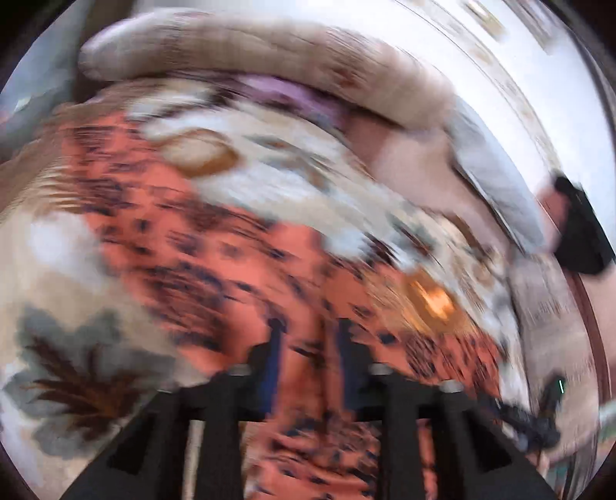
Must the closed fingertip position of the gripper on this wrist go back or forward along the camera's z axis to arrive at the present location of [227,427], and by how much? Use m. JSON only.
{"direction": "back", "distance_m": 0.077}

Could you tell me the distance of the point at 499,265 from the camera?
0.619 m

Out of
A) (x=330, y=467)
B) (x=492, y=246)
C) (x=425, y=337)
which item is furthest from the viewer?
(x=492, y=246)

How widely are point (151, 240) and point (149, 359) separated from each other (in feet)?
0.296

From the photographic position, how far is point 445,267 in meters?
0.441

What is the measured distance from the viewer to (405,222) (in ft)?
1.462

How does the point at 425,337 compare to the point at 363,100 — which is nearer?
the point at 425,337

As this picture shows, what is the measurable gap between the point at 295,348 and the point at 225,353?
0.165 feet

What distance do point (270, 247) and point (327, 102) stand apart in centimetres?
36.2

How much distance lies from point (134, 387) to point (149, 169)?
20.3cm

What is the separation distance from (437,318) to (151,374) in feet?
1.180

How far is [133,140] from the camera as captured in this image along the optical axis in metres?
0.205

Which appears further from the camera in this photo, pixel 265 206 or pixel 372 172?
pixel 372 172

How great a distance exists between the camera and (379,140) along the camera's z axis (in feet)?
1.505

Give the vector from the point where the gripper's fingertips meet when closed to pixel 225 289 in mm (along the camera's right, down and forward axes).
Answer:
(-56, -18, 26)

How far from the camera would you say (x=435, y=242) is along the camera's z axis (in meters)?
0.473

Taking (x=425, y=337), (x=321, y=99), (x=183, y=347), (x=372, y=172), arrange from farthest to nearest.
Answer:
(x=372, y=172), (x=321, y=99), (x=425, y=337), (x=183, y=347)

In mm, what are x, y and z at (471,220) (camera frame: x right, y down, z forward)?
(464, -125, 547)

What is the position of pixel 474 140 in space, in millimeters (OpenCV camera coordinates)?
(393, -294, 397)

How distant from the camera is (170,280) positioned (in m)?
0.136

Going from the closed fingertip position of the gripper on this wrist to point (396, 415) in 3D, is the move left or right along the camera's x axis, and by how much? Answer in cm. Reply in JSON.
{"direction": "right", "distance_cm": 2.7}

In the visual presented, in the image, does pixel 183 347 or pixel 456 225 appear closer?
pixel 183 347

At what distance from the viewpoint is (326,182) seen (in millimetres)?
367

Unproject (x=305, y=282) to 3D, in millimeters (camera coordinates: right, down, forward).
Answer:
(-2, 14, 180)

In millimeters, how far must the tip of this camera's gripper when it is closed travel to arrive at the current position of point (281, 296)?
39

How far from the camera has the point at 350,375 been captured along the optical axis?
84 millimetres

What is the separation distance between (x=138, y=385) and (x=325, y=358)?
14.3cm
